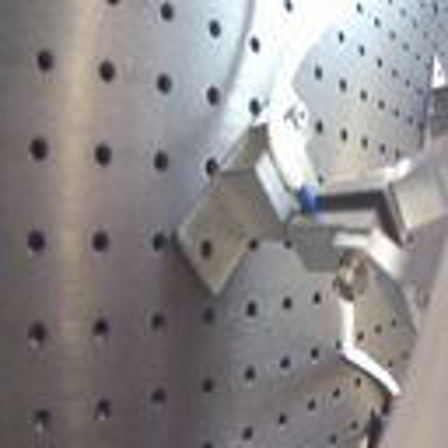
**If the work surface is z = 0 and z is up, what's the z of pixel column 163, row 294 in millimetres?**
0 mm

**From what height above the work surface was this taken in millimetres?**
130 mm

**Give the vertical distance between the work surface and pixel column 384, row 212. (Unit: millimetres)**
72 mm

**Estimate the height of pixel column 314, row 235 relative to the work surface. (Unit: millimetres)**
49 mm

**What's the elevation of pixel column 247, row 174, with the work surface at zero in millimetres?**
22 mm

